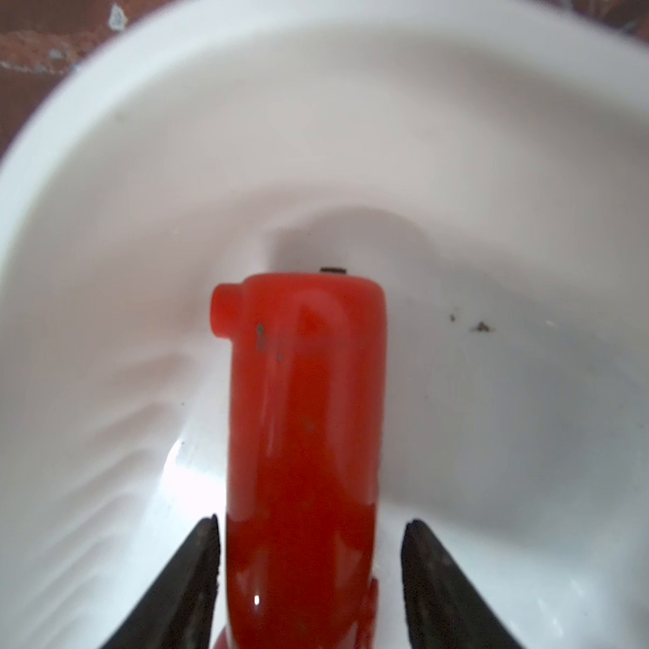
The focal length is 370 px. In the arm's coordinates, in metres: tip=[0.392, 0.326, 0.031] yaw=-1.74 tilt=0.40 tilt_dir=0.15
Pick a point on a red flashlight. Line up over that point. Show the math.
Red flashlight: pixel (304, 420)
Where the gripper would land: (309, 535)
Offset right in the image ~ 0.002 m
Offset up in the image ~ 0.036 m
Image right, in the arm's axes = (cos(yaw), sin(yaw)) = (cos(-1.74), sin(-1.74)) = (-0.168, -0.986)
Image up, in the arm's axes = (-sin(yaw), cos(yaw)) = (0.986, -0.168)
Move = offset right * image right + offset up * image up = 0.002 * (-0.168, -0.986) + 0.036 * (0.986, -0.168) = (0.035, -0.008) m
Goal = tip + move = (0.392, 0.326) + (0.035, -0.008) = (0.427, 0.318) m
Distance to move = sqrt(0.035**2 + (-0.008)**2) = 0.036 m
Already lined up (within 0.02 m)? 0.036 >= 0.02, so no
